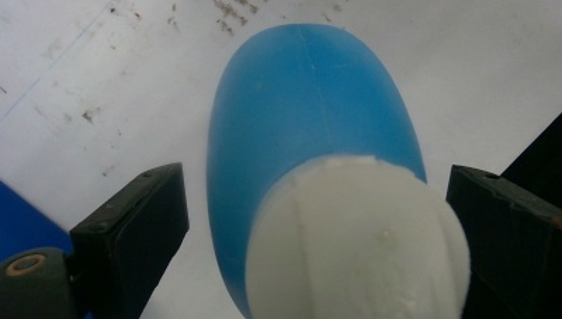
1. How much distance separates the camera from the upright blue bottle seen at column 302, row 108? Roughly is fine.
About 6 centimetres.
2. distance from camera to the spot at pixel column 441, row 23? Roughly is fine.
About 23 centimetres.
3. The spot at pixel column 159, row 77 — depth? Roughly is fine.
About 22 centimetres.
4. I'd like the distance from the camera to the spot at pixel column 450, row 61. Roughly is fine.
About 23 centimetres.
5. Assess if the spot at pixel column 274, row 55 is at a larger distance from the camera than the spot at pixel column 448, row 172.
No.
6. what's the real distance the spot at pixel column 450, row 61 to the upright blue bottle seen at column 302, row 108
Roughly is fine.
About 22 centimetres.
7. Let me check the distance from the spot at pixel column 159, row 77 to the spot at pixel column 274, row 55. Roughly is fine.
About 18 centimetres.
